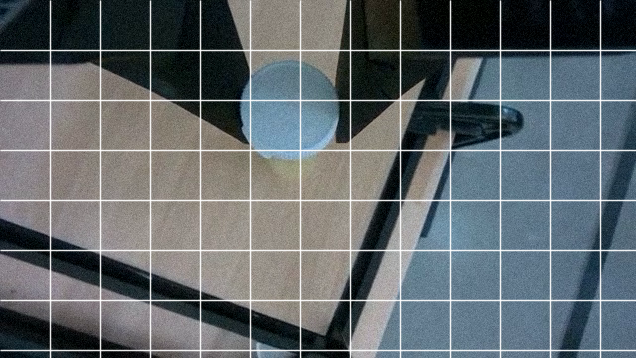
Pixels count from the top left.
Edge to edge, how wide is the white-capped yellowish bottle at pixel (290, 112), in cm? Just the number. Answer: 2.7
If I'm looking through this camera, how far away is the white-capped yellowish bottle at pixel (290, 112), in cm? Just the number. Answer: 8.6
